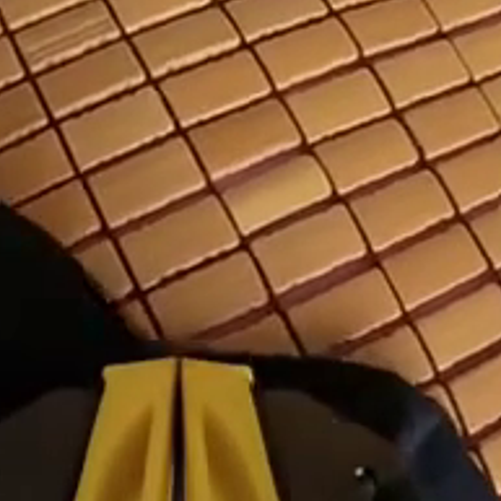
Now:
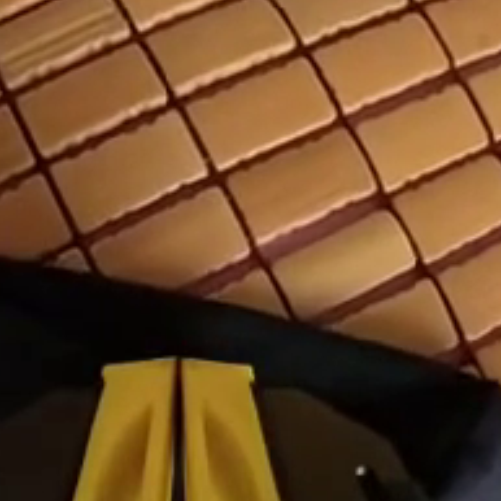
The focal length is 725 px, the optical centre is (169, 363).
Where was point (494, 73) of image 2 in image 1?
[395, 62]
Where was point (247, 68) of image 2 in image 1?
[205, 60]
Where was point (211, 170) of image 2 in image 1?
[177, 130]
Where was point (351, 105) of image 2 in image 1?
[282, 85]
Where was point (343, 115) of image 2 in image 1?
[276, 92]
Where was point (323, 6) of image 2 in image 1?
[263, 16]
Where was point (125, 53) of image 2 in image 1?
[116, 49]
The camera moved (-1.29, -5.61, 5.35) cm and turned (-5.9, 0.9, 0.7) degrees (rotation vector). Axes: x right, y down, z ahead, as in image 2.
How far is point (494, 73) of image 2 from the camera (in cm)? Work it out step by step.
Match in image 1: (395, 62)
Lens distortion: too large to triangulate
Depth by eye ~ 18.4 cm
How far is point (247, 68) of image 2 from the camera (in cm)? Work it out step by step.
Match in image 1: (205, 60)
Lens distortion: too large to triangulate
Depth by eye ~ 18.3 cm
